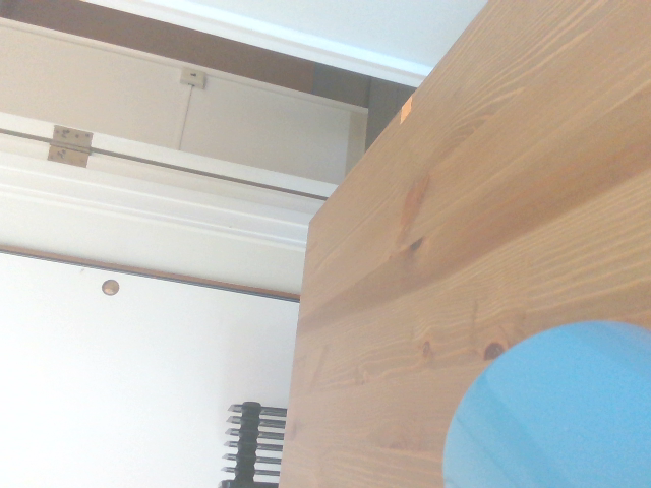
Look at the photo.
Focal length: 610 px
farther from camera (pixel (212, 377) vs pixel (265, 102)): pixel (265, 102)
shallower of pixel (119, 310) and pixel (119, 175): pixel (119, 175)
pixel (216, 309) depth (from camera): 235 cm
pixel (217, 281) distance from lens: 240 cm
